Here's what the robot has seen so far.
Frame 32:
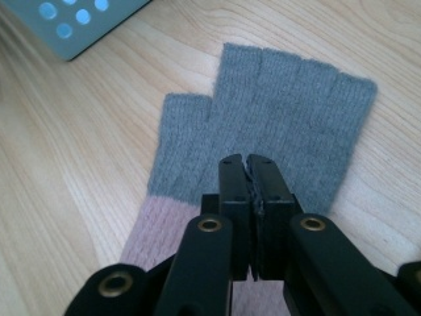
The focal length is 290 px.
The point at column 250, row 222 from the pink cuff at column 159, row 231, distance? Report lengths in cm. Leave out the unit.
8.4
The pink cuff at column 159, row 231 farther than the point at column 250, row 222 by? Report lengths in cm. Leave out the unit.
7.2
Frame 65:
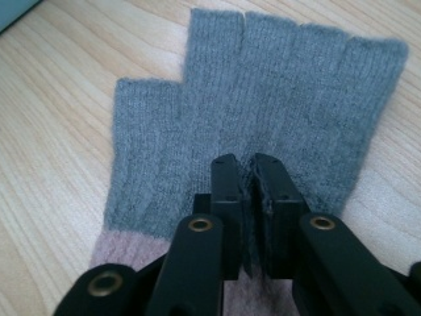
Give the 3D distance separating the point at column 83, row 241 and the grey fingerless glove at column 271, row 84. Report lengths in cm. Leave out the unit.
9.8
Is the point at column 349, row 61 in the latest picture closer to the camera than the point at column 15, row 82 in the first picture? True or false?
true
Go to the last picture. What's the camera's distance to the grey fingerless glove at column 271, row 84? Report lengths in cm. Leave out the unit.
10.7
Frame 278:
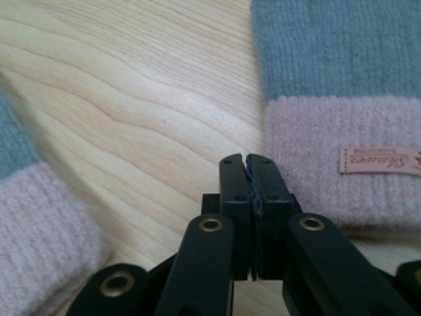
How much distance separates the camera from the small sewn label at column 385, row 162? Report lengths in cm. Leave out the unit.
10.8
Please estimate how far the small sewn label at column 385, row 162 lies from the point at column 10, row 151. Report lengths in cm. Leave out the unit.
15.7
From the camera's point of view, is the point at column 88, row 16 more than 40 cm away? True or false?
false
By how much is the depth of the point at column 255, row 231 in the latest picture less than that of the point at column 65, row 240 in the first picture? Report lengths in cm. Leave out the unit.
8.1
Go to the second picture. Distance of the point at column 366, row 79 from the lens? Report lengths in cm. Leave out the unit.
9.8
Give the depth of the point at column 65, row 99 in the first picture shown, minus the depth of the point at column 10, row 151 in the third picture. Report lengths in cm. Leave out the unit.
6.6
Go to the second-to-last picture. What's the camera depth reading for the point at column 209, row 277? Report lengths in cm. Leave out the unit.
5.2
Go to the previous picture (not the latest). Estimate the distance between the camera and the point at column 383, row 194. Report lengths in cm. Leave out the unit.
11.1
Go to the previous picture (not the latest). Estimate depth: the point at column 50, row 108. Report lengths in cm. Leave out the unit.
13.8
